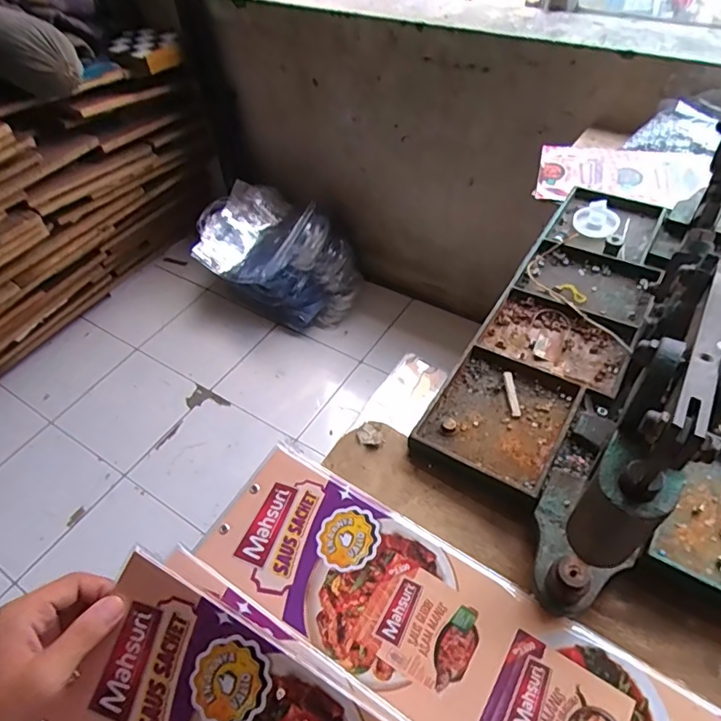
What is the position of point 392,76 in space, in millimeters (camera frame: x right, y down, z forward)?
(83, -730, 1315)

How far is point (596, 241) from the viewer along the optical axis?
0.696 m

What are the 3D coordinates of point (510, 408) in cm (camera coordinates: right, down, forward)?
(15.8, 5.1, 54.1)

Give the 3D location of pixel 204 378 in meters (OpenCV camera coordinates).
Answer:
(-0.510, 0.058, 1.675)

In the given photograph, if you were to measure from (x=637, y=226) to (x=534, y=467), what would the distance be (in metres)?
0.453

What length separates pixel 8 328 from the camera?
162.6cm

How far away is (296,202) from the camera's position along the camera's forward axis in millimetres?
1832

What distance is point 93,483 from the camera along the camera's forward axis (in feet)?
4.542

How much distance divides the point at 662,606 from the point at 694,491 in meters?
0.109

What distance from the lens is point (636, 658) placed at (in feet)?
1.310

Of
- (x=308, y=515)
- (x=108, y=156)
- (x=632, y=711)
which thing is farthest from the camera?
(x=108, y=156)

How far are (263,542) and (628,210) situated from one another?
683 mm

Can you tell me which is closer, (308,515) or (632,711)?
(632,711)

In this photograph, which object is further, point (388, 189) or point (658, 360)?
point (388, 189)

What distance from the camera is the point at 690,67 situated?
938 millimetres

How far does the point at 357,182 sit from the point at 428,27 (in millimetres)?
550

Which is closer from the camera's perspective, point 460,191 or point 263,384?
point 460,191

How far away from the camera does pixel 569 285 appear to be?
0.651 meters

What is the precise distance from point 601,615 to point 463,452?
0.177 m

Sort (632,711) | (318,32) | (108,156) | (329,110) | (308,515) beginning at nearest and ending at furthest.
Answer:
1. (632,711)
2. (308,515)
3. (318,32)
4. (329,110)
5. (108,156)

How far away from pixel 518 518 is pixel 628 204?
537 millimetres

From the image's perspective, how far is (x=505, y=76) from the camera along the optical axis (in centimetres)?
113.9

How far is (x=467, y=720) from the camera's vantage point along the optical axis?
0.379m
